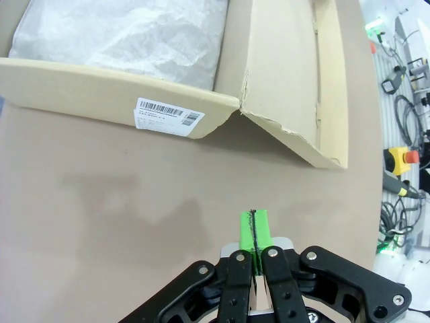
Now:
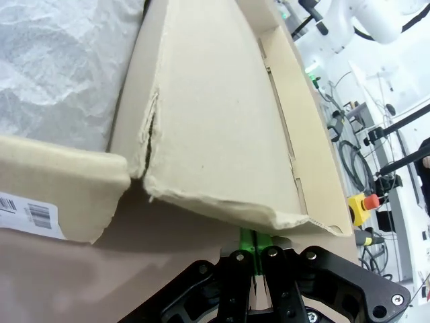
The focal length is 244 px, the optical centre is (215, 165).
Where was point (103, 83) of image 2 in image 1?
[212, 48]
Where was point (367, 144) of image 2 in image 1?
[424, 104]
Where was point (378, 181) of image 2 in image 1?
[427, 141]
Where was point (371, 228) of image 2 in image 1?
[408, 181]
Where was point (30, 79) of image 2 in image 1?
[178, 52]
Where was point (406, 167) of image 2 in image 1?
out of view
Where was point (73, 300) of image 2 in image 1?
[178, 175]
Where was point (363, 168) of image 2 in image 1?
[416, 125]
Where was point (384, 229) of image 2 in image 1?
[424, 188]
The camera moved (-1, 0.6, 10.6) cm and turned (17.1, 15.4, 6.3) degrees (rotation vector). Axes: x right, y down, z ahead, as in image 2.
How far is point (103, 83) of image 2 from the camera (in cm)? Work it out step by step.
Same point in image 1: (212, 48)
Lens distortion: too large to triangulate
Estimated depth: about 11.9 cm
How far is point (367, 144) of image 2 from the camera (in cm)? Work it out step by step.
Same point in image 1: (424, 104)
Lens distortion: too large to triangulate
Estimated depth: about 87.1 cm
